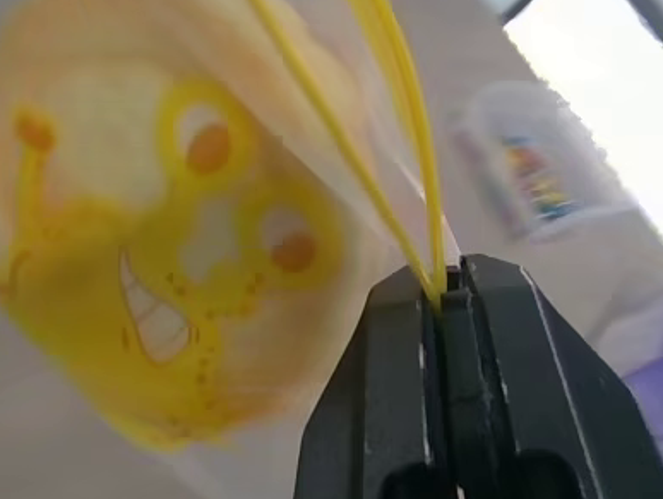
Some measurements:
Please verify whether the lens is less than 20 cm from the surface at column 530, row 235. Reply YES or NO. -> NO.
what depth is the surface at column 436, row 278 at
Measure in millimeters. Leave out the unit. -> 88
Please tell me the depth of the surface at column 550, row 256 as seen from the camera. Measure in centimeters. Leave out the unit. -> 40.8
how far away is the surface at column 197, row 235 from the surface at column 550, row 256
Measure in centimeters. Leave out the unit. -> 32.6
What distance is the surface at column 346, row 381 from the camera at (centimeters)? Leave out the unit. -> 7.1
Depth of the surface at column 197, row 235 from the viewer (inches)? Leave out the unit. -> 4.8
